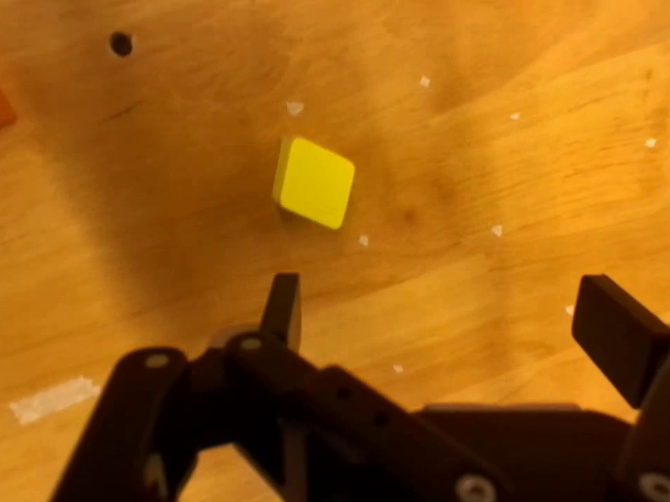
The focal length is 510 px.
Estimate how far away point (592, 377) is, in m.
0.29
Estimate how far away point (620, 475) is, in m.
0.07
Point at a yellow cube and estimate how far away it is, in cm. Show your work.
Pixel: (317, 183)
Edge pixels: (298, 215), (325, 149)
Size in pixels = √((325 - 298)² + (215 - 149)²) = 71 px
Physical size ≈ 2.9 cm
Distance from the camera = focal length · physical size / size in pixels = 510 · 2.9 / 71 = 20.8 cm
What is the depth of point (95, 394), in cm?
24.5
